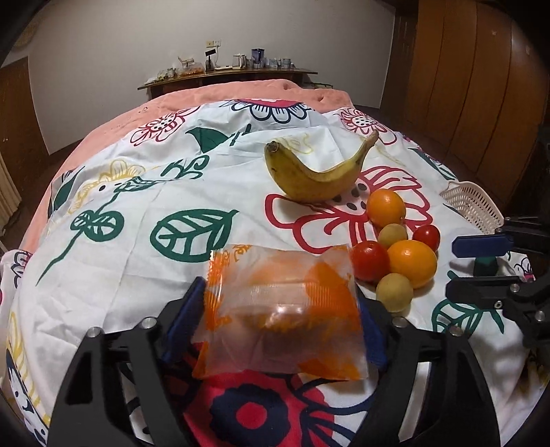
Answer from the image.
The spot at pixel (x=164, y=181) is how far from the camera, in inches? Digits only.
7.1
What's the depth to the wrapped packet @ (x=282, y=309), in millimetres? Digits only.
72
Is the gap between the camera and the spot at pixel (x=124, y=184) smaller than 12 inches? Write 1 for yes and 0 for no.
1
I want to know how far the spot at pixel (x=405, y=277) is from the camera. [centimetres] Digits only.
11.9
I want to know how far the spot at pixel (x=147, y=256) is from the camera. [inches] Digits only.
4.5
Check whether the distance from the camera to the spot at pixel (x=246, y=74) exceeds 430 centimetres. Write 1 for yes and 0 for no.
0
